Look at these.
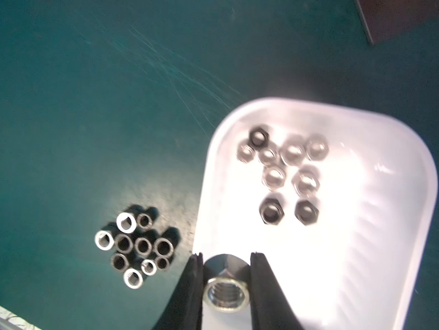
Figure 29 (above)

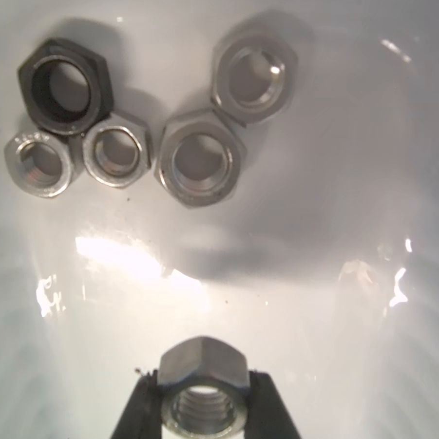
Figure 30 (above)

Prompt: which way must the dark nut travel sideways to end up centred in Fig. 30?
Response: right

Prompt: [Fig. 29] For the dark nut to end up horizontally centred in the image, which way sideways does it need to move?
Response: left

